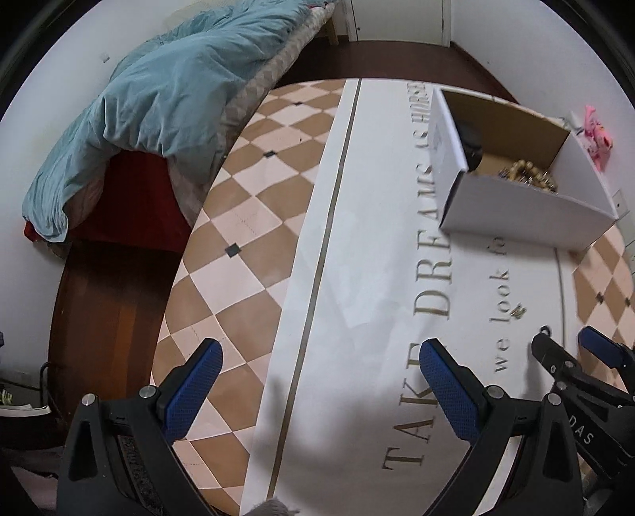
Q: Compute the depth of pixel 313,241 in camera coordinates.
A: 19.6 cm
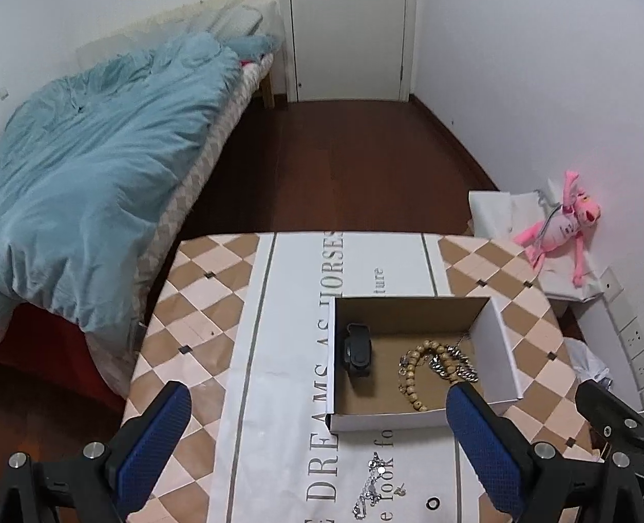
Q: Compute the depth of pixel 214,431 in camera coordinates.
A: 27.6 cm
